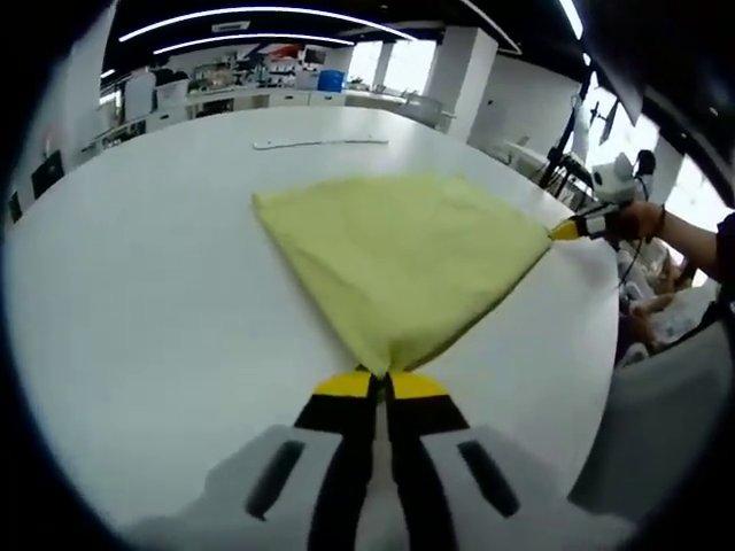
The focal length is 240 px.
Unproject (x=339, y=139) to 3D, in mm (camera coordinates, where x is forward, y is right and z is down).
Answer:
(447, -81, -270)

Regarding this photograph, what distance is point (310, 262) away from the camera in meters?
0.18

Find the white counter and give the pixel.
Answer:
(137,299)

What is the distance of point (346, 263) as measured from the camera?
0.594 feet

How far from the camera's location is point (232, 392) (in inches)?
3.99

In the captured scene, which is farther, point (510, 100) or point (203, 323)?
point (510, 100)

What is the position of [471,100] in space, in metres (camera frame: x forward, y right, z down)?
(3.394, 1.703, -3.094)

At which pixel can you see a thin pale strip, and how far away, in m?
[319, 141], 0.417 m

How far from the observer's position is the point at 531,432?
109 mm

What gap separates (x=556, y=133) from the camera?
3.09 meters

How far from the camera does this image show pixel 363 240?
8.12 inches

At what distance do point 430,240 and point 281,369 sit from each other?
16.9 cm

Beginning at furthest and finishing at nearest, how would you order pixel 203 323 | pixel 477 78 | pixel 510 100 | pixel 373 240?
pixel 510 100, pixel 477 78, pixel 373 240, pixel 203 323

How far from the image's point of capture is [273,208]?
22.4 centimetres

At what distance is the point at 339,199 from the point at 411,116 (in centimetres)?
281.2

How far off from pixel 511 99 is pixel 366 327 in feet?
18.15

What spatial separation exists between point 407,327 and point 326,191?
190mm

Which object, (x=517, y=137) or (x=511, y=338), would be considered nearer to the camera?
(x=511, y=338)

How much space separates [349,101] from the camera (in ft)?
7.73
